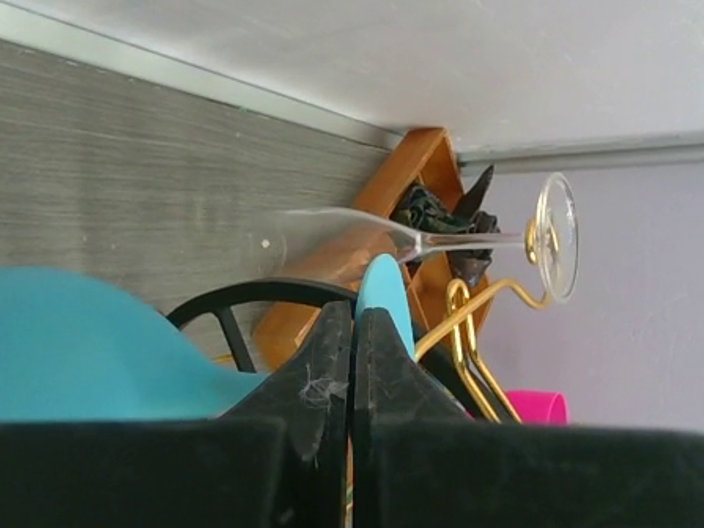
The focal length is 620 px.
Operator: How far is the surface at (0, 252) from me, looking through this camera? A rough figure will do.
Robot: Its depth is about 34 centimeters.
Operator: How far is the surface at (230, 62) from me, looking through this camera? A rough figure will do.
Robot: Its depth is about 46 centimeters.
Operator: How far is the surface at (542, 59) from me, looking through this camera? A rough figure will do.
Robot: Its depth is about 46 centimeters.
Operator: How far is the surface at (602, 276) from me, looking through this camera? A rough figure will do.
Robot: Its depth is about 81 centimeters.
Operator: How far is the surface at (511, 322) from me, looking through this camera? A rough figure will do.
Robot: Its depth is about 88 centimeters.
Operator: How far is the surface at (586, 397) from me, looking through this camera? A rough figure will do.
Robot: Its depth is about 83 centimeters.
